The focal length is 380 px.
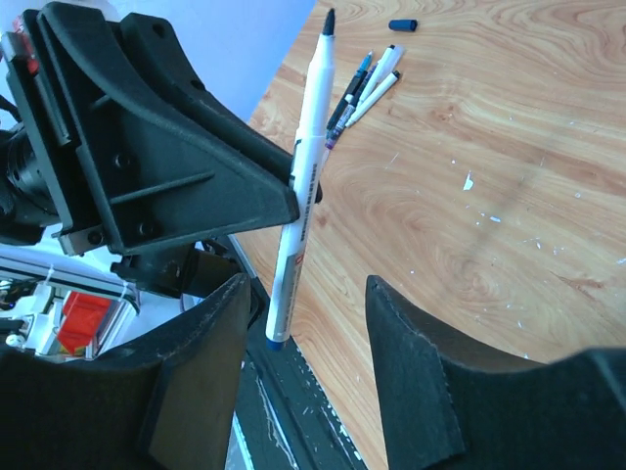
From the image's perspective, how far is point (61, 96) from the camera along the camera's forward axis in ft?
0.484

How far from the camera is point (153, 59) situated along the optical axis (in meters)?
0.160

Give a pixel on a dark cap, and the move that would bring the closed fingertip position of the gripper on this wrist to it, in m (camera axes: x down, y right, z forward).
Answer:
(402, 24), offset (-0.258, 0.112, 0.285)

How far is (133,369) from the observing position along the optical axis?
5.5cm

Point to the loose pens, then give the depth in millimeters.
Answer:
(370, 78), 451 millimeters

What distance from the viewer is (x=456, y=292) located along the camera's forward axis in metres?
0.288

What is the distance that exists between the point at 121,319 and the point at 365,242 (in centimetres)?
69.7

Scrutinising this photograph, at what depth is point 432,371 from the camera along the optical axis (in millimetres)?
69

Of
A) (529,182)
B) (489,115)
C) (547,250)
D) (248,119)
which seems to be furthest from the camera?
(248,119)

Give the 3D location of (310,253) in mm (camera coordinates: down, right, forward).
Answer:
(23, 0, 435)

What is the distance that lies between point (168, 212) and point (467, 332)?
221mm

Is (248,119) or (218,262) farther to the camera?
(248,119)

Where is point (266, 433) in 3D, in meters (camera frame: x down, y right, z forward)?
(0.204, -0.044, 0.384)

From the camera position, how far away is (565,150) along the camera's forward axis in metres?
0.262

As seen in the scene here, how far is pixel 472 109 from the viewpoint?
333 mm

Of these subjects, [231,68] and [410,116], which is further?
[231,68]

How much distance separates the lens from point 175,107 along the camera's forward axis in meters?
0.161

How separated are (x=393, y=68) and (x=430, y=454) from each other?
1.417 feet

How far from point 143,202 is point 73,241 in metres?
0.031
